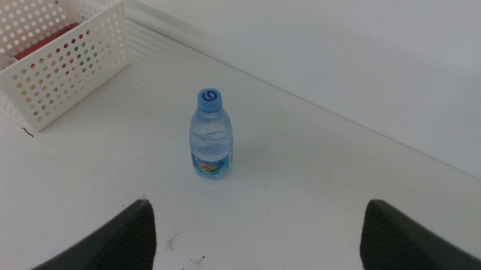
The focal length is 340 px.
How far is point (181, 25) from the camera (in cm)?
73.5
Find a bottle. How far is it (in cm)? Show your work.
Position in the image: (211, 138)
Edges: (189, 133), (232, 133)
Size in pixels = 232 − 189 = 43 px
True size ≈ 6.1 cm
Distance = focal length × true size ÷ size in pixels = 340 × 6.1 ÷ 43 = 48.2 cm
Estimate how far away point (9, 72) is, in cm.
49.2
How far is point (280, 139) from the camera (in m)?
0.61
